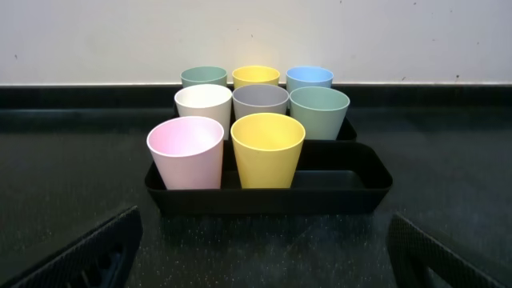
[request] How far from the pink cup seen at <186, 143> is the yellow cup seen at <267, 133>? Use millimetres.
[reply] 93 millimetres
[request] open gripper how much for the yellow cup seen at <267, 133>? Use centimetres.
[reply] 6.3 centimetres
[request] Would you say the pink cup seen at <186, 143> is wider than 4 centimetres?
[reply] yes
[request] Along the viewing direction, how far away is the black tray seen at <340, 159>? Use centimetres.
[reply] 33.1 centimetres
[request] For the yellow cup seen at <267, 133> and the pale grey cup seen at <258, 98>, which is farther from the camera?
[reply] the pale grey cup
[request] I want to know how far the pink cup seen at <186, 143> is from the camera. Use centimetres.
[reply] 29.4 centimetres
